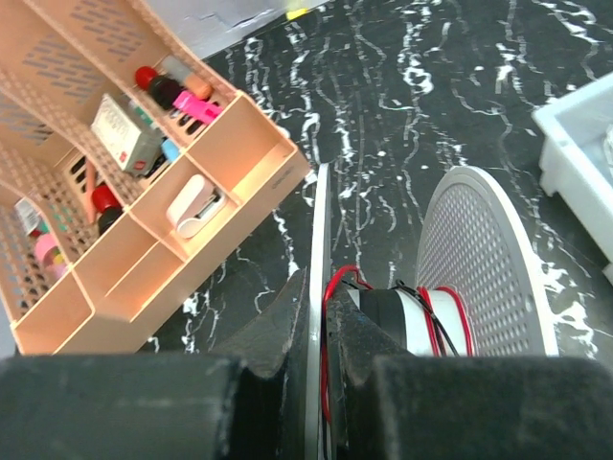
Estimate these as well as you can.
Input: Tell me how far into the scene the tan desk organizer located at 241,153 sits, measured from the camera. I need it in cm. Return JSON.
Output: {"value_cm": 46.2}
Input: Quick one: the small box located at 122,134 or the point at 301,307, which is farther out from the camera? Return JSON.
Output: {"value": "small box located at 122,134"}
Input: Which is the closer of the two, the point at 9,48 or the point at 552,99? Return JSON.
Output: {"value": "point at 552,99"}
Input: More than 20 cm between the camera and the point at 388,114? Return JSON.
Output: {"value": true}
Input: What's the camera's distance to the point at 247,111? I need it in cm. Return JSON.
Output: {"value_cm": 42.8}
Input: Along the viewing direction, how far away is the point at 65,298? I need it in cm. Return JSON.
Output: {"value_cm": 42.2}
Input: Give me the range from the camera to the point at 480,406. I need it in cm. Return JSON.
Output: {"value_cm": 3.0}
